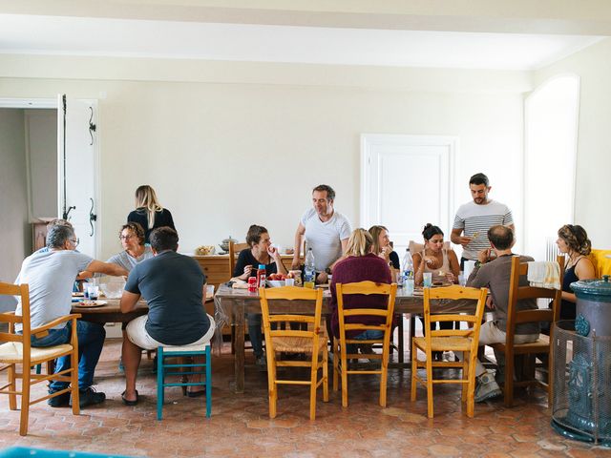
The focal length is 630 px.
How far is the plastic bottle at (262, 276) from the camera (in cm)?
485.2
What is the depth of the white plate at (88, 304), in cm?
446.9
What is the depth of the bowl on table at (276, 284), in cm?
483.2
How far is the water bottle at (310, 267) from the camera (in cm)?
517.8
